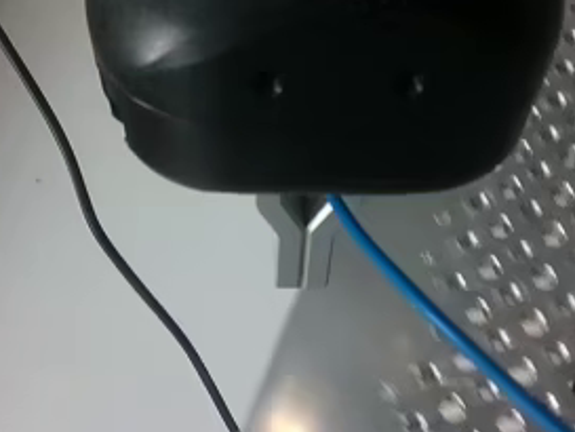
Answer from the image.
**Question:** From this vantage point, how far off is pixel (552,371) in cm? Digits only.
**Answer:** 23.2

**Question:** Give the depth of pixel (129,220) relative to the camera. (in cm) Digits only.
**Answer:** 119.1

**Question:** what is distance of pixel (319,327) to the camera
(in cm) Digits only.
**Answer:** 26.3

**Question:** Is pixel (7,239) out past 200 centimetres from the camera? Write 1 for yes and 0 for no.
**Answer:** 0

**Question:** How far does the camera sit from pixel (573,188) in cm? Digits only.
**Answer:** 27.0

